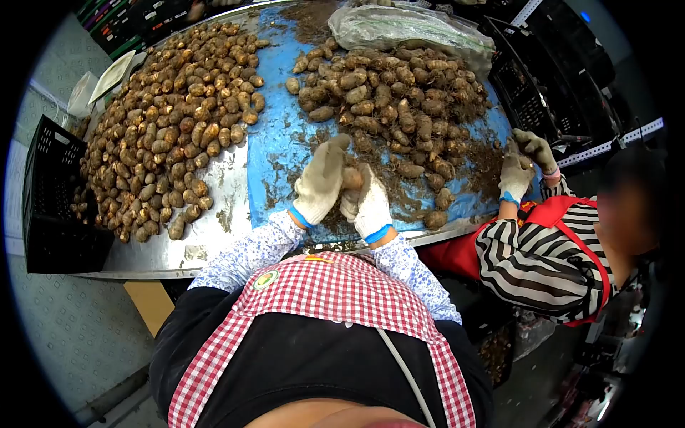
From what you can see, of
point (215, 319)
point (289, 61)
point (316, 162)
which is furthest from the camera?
point (289, 61)

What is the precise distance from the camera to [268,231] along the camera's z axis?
0.360 metres

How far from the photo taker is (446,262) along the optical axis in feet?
2.225

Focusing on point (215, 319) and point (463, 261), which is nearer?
point (215, 319)

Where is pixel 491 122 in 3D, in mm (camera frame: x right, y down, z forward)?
(568, -337, 628)

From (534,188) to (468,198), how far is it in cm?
43.8

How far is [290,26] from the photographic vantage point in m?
0.613

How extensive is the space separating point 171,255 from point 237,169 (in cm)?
31.2

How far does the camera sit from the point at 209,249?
19.19 inches

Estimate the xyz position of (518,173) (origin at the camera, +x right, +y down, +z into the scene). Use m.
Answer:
(0.423, -0.093, 0.386)

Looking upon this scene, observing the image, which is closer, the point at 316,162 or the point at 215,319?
the point at 215,319

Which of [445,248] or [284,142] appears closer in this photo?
[284,142]

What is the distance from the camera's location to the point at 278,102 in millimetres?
559

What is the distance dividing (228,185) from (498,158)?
2.742 feet

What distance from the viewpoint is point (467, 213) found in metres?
0.563

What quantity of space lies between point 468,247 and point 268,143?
25.40 inches

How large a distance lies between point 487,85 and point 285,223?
94.7cm

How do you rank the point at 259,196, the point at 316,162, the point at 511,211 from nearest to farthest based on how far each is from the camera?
the point at 316,162
the point at 511,211
the point at 259,196

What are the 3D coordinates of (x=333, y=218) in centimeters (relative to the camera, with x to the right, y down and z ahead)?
(-1.4, 1.5, 52.4)

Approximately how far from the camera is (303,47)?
0.594 metres

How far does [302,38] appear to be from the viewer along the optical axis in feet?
1.972

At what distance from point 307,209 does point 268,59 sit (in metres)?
0.585

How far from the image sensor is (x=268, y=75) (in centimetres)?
57.3
